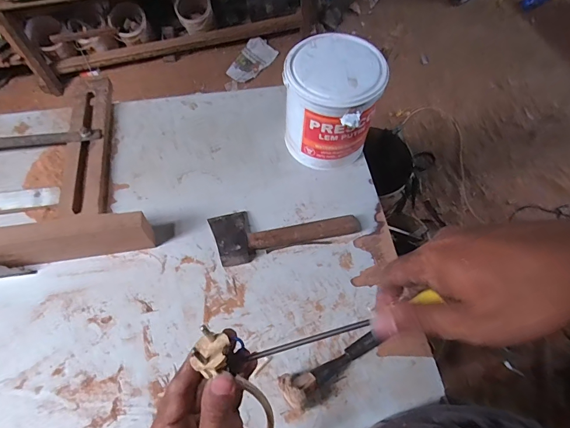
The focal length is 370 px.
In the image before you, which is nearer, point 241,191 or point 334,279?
point 334,279

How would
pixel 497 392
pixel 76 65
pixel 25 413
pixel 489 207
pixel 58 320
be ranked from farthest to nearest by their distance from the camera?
pixel 76 65 > pixel 489 207 > pixel 497 392 > pixel 58 320 > pixel 25 413

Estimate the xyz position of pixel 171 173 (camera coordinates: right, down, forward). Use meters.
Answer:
(-0.236, -0.084, 0.774)

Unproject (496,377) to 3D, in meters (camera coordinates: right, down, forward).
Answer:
(0.663, 0.513, 1.152)

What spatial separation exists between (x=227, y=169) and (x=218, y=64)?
4.656 feet

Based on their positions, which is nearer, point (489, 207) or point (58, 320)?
point (58, 320)

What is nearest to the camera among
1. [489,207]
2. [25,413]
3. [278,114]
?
[25,413]

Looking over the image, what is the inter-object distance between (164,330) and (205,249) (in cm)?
15.8

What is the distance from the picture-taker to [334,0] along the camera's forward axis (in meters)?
2.090

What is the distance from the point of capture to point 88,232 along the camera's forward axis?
1.894 feet

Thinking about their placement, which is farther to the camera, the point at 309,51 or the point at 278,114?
the point at 278,114

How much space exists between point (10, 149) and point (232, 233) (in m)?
0.507

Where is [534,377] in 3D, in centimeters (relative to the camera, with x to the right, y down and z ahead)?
(86.4, 56.6, 127.1)

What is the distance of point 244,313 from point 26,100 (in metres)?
2.041

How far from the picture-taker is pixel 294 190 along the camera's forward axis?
76.1 centimetres

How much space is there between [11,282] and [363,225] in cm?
64.3

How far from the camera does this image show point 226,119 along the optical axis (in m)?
0.847

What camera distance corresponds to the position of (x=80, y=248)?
23.06 inches

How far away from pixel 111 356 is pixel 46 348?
4.26 inches

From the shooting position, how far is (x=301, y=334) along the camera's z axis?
0.625 metres

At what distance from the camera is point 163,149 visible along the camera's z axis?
31.35 inches

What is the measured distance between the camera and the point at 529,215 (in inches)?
60.43

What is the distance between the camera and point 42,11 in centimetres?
169.1
